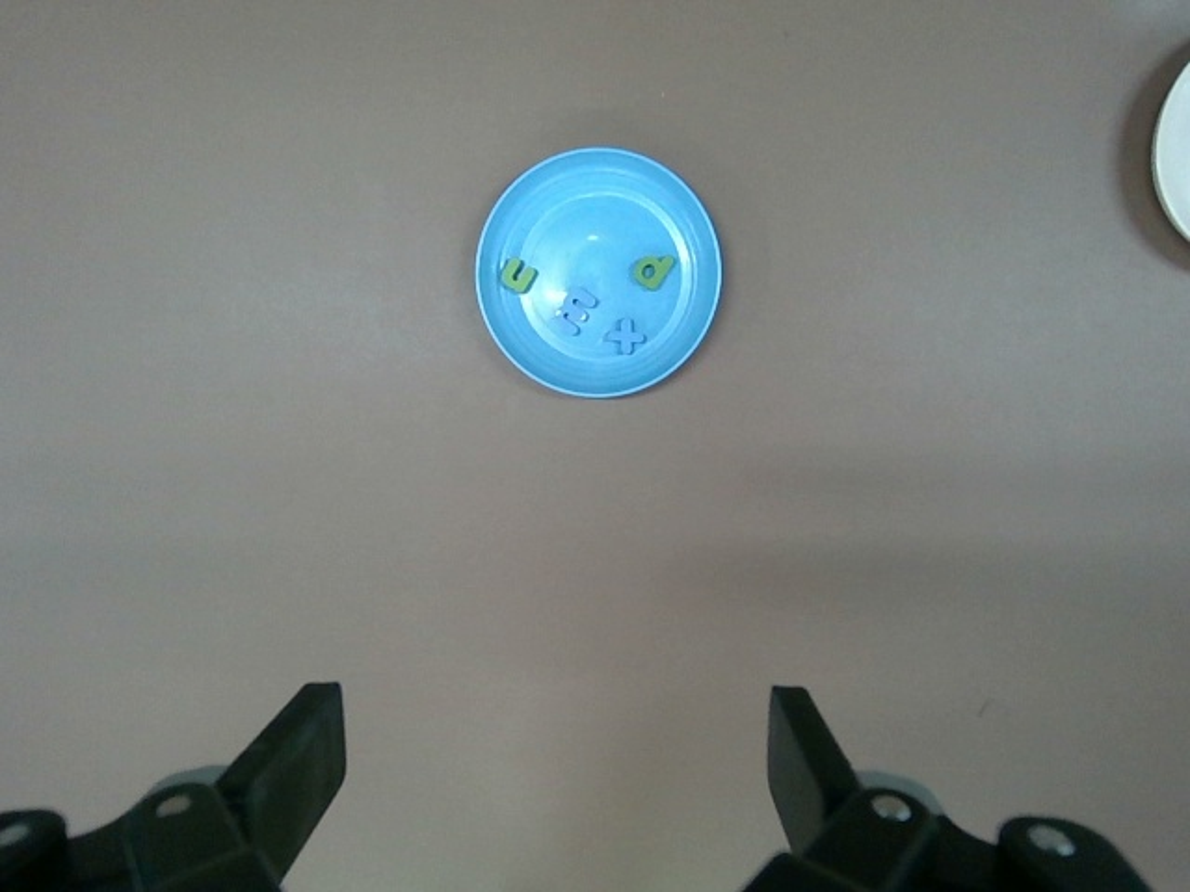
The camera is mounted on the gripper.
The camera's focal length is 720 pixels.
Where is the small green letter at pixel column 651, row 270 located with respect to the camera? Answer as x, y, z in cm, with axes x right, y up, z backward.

(4.2, 15.2, -59.7)

